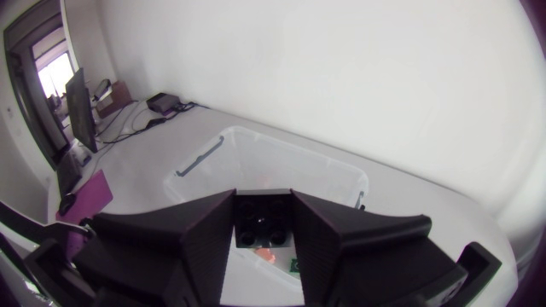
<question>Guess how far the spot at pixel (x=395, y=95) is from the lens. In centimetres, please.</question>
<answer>38 cm</answer>
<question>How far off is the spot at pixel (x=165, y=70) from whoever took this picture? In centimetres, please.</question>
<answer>94 cm</answer>
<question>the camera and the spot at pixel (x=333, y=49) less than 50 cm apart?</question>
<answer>Yes</answer>
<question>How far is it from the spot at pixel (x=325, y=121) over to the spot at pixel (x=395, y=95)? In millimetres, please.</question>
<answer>224 mm</answer>
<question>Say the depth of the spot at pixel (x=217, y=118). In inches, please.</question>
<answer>31 in</answer>
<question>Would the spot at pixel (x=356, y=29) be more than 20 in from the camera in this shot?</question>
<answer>No</answer>
